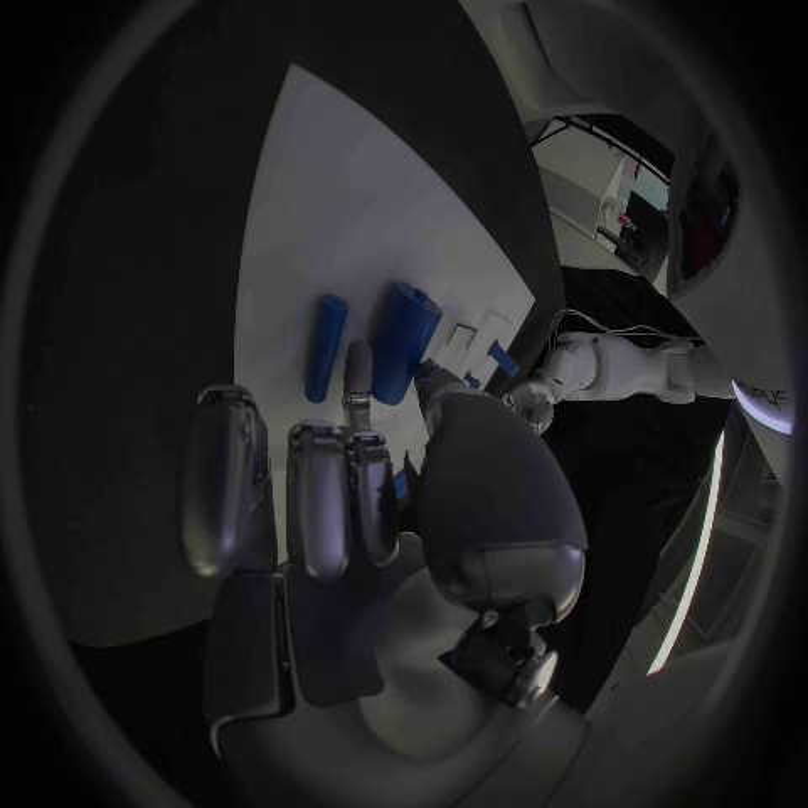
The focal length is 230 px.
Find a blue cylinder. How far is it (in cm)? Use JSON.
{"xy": [408, 324], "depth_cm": 12.3}
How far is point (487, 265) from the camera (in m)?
0.182
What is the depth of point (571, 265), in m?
1.081
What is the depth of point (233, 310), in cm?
8.3
